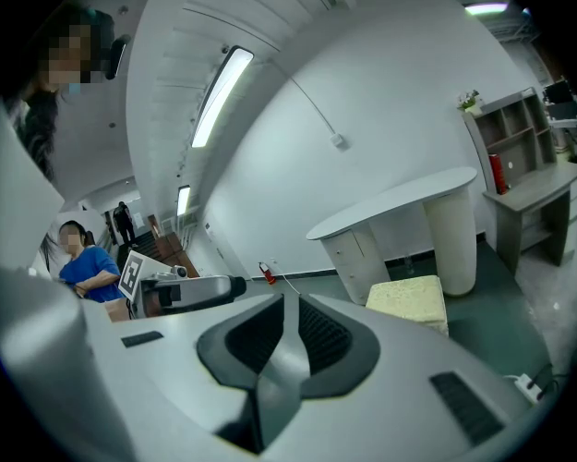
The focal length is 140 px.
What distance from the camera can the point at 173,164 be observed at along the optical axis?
1.649 metres

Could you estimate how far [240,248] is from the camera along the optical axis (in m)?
2.766

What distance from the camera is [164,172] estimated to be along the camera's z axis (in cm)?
165.4

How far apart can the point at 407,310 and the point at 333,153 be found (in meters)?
1.252

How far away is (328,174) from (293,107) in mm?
784

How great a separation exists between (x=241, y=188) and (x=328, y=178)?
4.467ft

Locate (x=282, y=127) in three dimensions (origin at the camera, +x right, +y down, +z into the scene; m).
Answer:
(-0.069, -1.114, 1.285)

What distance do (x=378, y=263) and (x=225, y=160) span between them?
2411 millimetres

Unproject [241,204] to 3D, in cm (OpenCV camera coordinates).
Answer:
(-76.9, -42.8, 218.8)

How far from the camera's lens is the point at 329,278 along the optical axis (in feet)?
5.524

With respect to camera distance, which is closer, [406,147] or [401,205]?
[401,205]

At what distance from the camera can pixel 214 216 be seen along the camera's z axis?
2861 millimetres

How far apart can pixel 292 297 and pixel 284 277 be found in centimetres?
58.4

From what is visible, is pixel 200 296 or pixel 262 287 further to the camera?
pixel 262 287

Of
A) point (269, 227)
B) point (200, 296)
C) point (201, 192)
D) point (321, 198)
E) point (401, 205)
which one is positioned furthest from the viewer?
point (201, 192)

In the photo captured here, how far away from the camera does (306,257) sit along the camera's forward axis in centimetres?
186.9

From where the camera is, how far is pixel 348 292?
42.10 inches

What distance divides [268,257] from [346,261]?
1.638 meters

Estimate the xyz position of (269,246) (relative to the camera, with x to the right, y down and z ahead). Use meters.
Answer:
(-0.311, 0.246, 2.221)

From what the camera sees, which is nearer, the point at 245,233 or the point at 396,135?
the point at 396,135

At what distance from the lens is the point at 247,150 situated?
1.667 meters

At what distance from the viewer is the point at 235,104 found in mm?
1407

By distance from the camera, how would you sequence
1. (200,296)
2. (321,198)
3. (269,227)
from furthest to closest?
(269,227) → (321,198) → (200,296)
